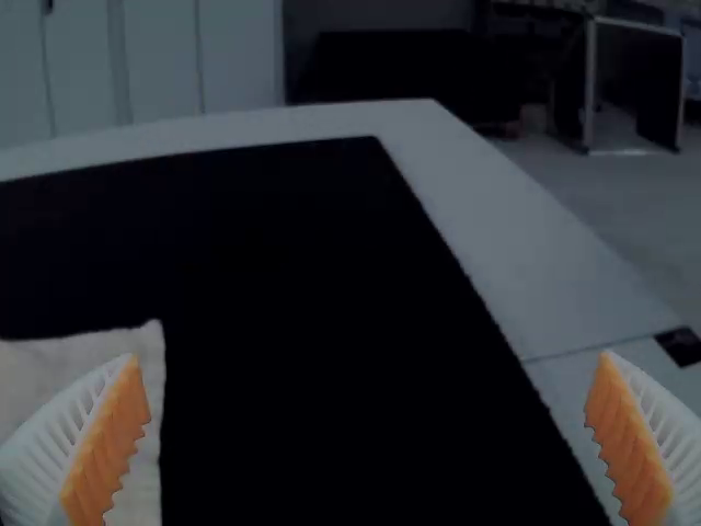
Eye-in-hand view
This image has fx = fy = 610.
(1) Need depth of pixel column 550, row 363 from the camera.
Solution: 45.0 cm
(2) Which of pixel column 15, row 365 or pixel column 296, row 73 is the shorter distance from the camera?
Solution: pixel column 15, row 365
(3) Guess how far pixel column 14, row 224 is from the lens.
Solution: 65.1 cm
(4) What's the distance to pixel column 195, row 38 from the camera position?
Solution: 316.8 cm
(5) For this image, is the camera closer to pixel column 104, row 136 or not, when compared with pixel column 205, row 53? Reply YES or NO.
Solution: YES
